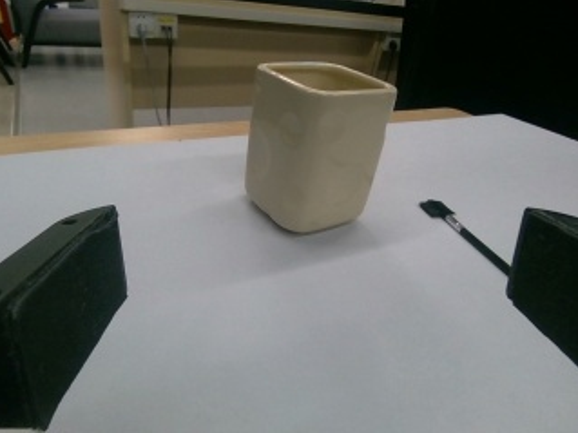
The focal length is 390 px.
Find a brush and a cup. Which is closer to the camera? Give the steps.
Brush: at (462, 230), depth: about 33.2 cm
Cup: at (317, 142), depth: about 25.0 cm
Depths: 25.0 < 33.2
Closer to the camera: cup
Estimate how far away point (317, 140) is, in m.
0.250
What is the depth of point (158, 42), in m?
1.459
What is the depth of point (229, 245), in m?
0.278
